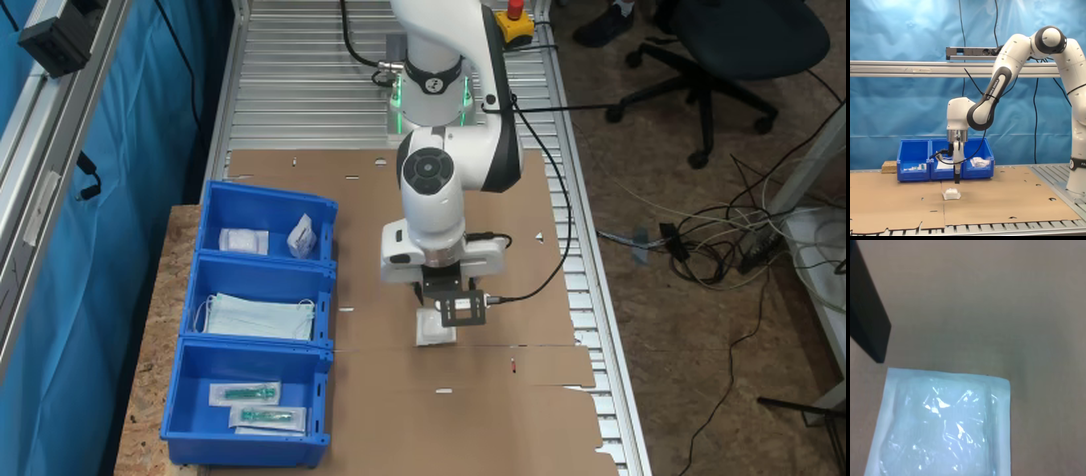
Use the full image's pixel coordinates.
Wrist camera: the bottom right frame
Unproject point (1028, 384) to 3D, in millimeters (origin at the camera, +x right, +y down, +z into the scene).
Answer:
(37, 17, 185)

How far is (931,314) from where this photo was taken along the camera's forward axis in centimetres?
20.6

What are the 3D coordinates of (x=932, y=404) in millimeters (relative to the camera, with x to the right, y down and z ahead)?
(-16, 22, 144)

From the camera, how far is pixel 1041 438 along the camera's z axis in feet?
0.55

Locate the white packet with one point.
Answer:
[941,424]

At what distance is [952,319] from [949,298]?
0.71 inches

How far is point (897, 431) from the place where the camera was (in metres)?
0.14

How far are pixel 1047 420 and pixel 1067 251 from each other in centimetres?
15.2

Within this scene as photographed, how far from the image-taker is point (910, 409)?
0.472 ft

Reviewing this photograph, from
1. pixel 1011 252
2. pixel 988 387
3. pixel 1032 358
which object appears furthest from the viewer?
pixel 1011 252

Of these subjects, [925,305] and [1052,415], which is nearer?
[1052,415]

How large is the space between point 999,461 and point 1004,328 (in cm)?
8.9

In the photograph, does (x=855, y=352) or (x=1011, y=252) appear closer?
(x=855, y=352)

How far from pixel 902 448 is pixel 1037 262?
0.18m

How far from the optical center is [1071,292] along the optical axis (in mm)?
228

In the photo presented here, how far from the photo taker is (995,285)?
224 millimetres

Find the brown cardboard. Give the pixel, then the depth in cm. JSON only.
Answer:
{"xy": [1022, 299], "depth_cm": 22.0}

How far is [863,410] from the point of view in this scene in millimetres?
169

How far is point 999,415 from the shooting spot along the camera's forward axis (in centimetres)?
17.0
